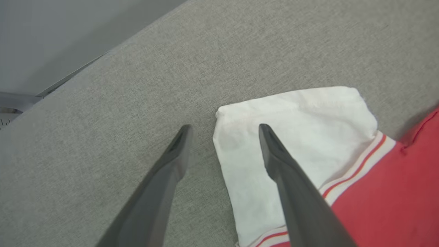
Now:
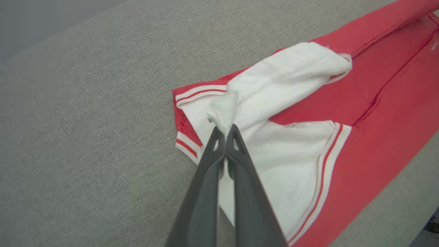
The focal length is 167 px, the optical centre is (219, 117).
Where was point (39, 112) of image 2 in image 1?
out of view
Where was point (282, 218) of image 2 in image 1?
out of view
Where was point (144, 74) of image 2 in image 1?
[210, 229]
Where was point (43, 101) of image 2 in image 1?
out of view
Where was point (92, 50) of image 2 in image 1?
[124, 177]
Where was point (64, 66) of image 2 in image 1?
[89, 201]
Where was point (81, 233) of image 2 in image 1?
out of view
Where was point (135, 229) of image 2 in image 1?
out of view
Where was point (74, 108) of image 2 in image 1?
out of view
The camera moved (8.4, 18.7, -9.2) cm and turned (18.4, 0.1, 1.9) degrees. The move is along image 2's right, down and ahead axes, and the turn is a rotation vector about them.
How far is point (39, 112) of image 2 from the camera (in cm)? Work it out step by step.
In image 1: out of view, so can't triangulate
Estimated depth ≈ 18.2 cm
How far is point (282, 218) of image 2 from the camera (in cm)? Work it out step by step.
In image 1: out of view, so can't triangulate
Estimated depth ≈ 14.2 cm
